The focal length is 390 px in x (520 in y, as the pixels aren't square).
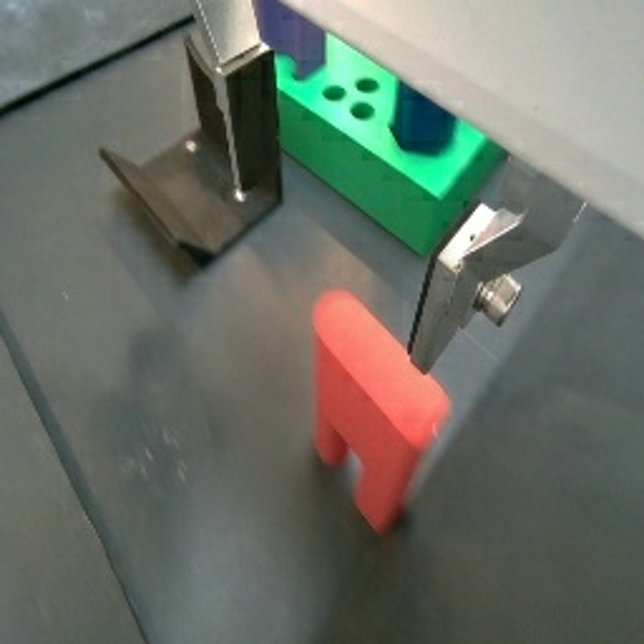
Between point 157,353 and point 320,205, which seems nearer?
point 157,353

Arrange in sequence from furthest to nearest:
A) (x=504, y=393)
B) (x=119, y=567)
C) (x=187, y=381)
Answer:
(x=187, y=381) > (x=504, y=393) > (x=119, y=567)

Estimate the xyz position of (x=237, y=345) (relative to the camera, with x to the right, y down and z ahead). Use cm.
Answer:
(-5.7, 1.3, 28.9)

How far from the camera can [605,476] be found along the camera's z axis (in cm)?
16.9

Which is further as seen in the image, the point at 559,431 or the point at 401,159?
the point at 401,159

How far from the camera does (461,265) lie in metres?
0.110

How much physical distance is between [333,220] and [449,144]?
0.105 metres

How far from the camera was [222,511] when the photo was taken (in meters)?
0.237

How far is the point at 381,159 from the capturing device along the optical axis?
0.310 meters

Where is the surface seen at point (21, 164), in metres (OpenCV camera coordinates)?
(-0.290, -0.117, 0.385)

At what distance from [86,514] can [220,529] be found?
3.24 inches

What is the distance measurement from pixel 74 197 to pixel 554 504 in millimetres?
410

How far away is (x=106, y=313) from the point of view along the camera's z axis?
0.303 metres

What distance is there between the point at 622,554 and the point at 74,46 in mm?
583

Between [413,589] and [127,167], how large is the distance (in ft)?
1.070

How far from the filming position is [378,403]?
0.516ft

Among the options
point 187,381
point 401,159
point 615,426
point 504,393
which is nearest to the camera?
point 615,426

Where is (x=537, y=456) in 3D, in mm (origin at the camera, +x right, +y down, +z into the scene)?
(113, 51, 197)

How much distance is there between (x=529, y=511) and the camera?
17.8 cm

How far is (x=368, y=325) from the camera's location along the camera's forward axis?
6.80 inches

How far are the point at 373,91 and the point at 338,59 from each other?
0.043 metres

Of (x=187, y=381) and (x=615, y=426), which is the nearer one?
(x=615, y=426)

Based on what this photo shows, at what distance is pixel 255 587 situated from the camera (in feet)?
0.717
